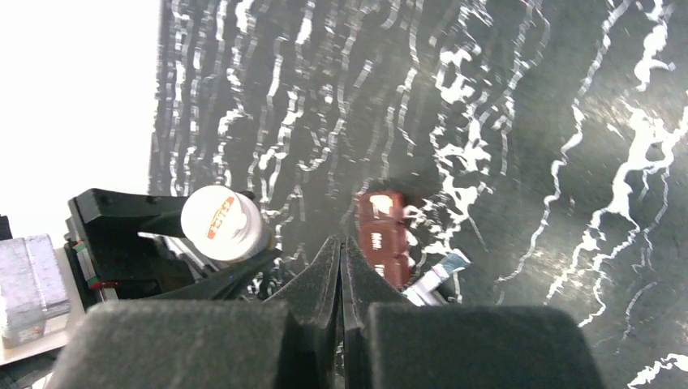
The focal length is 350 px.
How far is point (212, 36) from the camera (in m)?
0.504
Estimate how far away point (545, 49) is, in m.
0.236
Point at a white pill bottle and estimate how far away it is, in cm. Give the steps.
Pixel: (225, 228)
Endpoints: (201, 188), (243, 258)
Span in the image = √((243 − 201)² + (258 − 188)²) = 82 px
True span ≈ 5.6 cm
Distance from the camera = focal length × true span / span in the image = 350 × 5.6 / 82 = 23.9 cm
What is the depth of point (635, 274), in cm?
21.5
